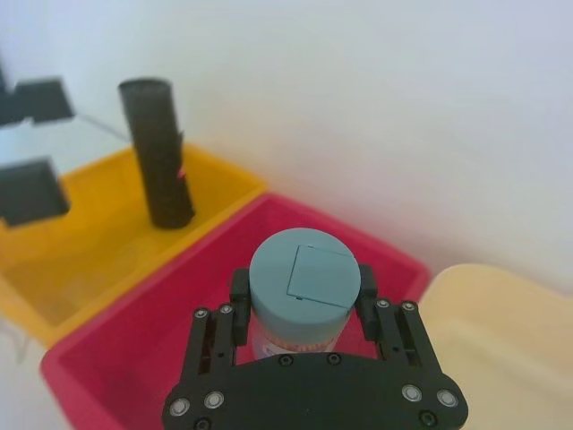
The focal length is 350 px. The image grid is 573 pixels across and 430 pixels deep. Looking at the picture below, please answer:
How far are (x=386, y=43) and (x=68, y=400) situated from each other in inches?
12.82

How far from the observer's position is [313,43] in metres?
0.313

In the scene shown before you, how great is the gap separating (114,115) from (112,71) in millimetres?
74

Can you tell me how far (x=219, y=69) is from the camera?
0.396 meters

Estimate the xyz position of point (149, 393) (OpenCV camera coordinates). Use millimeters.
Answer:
(-108, 139, 271)

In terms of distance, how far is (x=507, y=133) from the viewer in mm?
259

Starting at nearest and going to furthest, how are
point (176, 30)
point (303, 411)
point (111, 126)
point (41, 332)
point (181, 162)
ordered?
point (303, 411) < point (41, 332) < point (181, 162) < point (176, 30) < point (111, 126)

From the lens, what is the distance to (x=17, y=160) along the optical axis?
1.637 ft

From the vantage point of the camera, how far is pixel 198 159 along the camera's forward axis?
41.1 centimetres

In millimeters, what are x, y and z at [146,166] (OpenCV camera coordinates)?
(-140, -48, 346)

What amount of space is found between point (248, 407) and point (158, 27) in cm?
44.4

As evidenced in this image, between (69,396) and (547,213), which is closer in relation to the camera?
(69,396)

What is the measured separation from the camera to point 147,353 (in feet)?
0.959

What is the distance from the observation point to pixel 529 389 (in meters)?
0.296

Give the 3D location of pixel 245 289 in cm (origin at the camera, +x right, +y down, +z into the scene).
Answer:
(-1.9, 3.3, 15.7)

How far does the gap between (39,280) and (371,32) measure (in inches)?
14.86

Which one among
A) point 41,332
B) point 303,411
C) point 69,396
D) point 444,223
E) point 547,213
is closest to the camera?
point 303,411

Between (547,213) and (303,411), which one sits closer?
(303,411)

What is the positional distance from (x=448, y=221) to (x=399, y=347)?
8.87 inches

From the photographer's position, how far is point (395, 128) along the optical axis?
1.016ft

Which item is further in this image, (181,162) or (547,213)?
(181,162)

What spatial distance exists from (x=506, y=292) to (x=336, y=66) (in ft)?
0.803

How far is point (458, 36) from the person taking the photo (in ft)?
0.801
